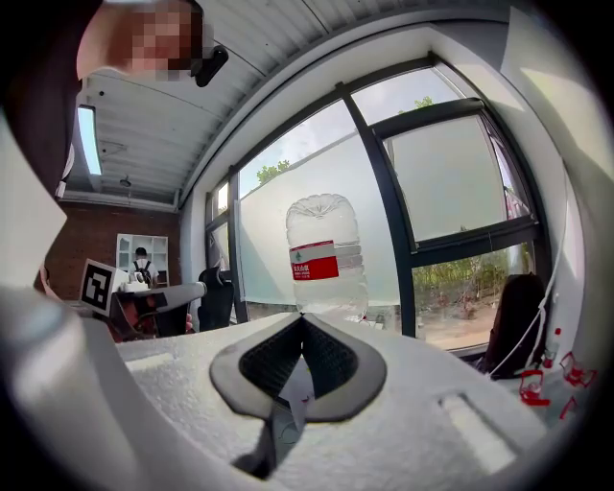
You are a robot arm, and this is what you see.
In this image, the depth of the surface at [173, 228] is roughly 2.45 m.
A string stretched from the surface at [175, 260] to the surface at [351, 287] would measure 3.47 m.
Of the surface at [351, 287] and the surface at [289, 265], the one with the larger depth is the surface at [289, 265].
